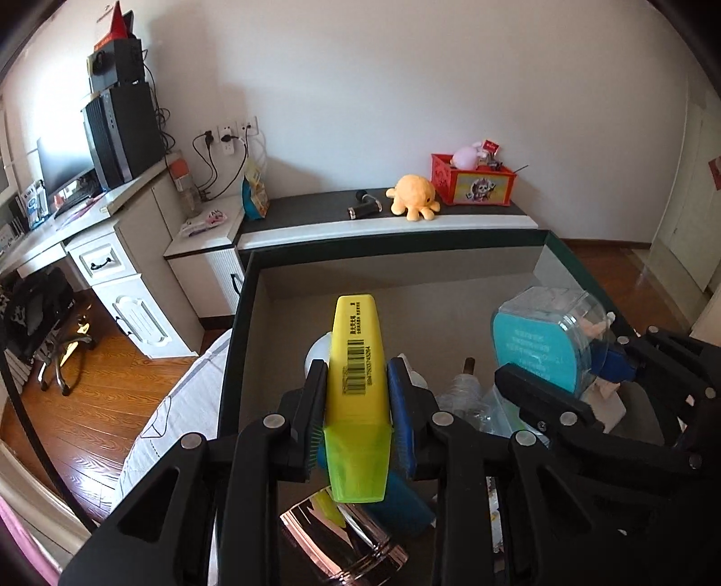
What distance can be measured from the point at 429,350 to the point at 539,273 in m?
0.159

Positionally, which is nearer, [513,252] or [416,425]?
[416,425]

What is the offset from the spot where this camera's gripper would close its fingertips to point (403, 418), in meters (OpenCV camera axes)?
(0.016, 0.004, -0.049)

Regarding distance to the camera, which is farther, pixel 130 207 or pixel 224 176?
pixel 224 176

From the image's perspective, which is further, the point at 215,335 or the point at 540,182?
the point at 540,182

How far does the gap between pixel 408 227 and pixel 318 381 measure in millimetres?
879

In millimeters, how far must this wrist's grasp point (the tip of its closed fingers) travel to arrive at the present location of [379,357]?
20

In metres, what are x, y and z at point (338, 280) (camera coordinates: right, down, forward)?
(-0.013, -0.013, 0.231)

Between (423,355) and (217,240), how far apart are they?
873 mm

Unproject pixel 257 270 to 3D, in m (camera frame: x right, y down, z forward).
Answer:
(-0.075, -0.020, 0.206)

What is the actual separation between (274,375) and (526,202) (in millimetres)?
1635

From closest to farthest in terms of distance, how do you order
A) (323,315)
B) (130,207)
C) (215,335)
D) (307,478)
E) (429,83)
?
(307,478)
(323,315)
(130,207)
(429,83)
(215,335)

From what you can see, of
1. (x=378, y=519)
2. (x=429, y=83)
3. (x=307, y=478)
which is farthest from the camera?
(x=429, y=83)

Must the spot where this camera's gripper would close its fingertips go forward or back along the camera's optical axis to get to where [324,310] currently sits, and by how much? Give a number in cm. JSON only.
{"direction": "forward", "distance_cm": 9.9}

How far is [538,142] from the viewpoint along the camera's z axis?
1.045 metres

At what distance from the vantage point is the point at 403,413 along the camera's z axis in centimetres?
8.3

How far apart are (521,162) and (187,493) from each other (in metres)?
1.601

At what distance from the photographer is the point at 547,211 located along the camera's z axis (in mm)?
1347

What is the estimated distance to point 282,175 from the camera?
1092mm

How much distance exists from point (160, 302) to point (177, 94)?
86.0cm

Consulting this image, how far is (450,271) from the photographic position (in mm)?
241

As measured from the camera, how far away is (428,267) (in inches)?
9.31

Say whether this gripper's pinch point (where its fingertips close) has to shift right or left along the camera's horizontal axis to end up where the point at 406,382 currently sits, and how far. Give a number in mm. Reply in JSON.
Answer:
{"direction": "right", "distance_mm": 20}

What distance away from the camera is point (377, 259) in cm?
22.5

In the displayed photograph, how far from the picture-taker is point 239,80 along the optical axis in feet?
2.521

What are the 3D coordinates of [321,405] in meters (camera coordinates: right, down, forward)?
(-0.012, 0.039, 0.093)

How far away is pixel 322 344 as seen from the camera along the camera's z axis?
153 millimetres
